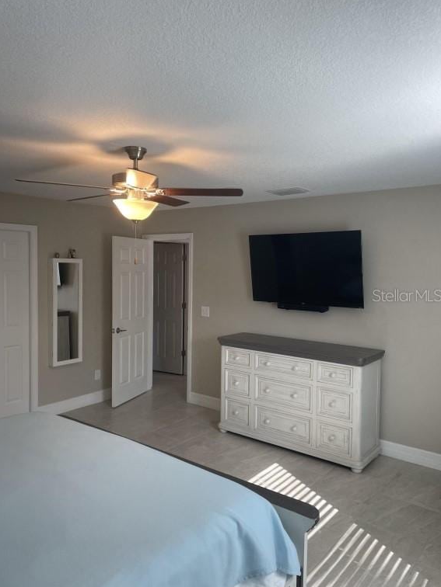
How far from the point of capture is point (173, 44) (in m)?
1.52

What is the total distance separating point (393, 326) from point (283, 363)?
3.34ft

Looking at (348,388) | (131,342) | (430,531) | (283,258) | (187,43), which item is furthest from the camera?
(131,342)

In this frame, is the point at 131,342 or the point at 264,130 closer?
the point at 264,130

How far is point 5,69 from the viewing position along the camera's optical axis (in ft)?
5.66

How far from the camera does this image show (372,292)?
4.13m

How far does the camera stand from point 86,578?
1.44m

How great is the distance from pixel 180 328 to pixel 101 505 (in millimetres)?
5137

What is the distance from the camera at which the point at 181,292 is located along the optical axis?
6951mm

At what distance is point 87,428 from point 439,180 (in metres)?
3.14

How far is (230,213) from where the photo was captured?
5.11 meters

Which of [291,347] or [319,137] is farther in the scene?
[291,347]

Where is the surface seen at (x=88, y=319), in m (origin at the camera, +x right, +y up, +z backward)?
(-1.54, -0.30, -5.39)

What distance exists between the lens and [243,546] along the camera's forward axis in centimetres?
184

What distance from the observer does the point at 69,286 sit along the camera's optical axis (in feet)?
16.9

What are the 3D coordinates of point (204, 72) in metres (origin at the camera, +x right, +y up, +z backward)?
(-0.06, 0.83, -1.72)

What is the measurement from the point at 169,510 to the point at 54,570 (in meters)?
0.49

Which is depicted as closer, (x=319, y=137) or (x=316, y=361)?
(x=319, y=137)

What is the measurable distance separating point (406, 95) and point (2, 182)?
3347 mm

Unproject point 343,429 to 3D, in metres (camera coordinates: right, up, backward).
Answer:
(1.03, -1.15, -3.86)

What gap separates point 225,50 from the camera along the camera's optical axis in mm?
1548

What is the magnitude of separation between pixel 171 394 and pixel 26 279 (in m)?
2.30

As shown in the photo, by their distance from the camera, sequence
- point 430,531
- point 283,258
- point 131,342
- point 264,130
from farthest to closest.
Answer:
point 131,342 > point 283,258 > point 430,531 > point 264,130
